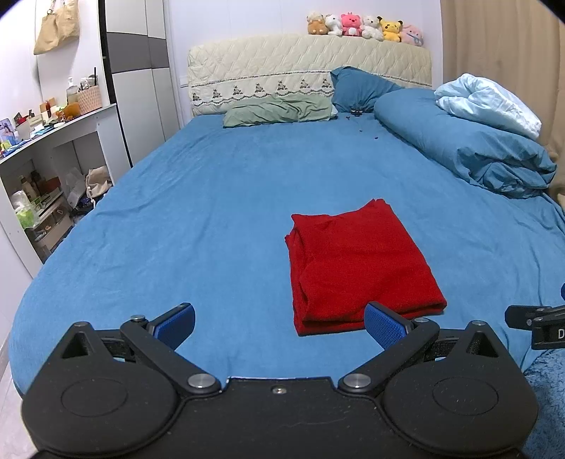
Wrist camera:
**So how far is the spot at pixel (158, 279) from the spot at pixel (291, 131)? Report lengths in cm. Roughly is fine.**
105 centimeters.

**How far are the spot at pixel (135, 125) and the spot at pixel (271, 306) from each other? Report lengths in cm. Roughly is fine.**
151 centimeters.

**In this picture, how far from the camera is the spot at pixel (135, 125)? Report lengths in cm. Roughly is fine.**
130 centimeters.

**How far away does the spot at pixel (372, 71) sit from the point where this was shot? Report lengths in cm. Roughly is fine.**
156 centimeters.

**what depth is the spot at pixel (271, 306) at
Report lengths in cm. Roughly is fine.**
39 centimeters.

